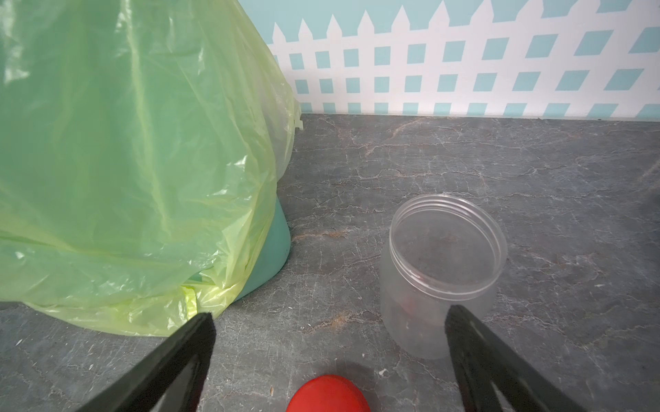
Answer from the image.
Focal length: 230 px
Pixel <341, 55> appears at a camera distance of 0.464 metres.
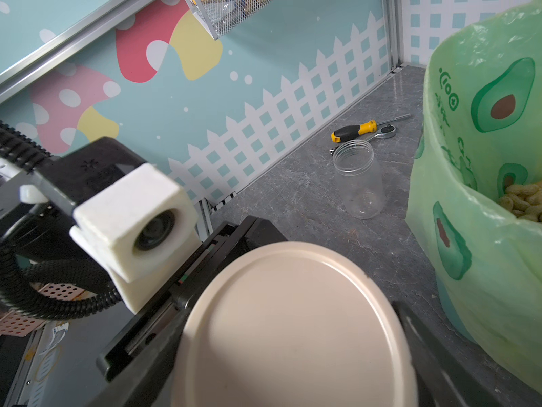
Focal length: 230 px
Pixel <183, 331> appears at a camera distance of 0.089 metres.
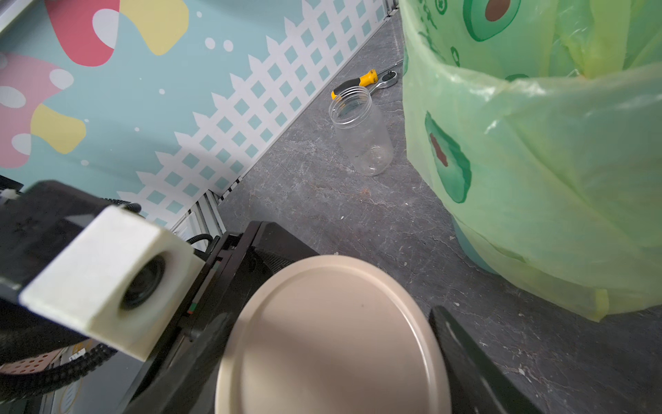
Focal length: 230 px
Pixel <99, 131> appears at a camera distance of 0.464 metres.
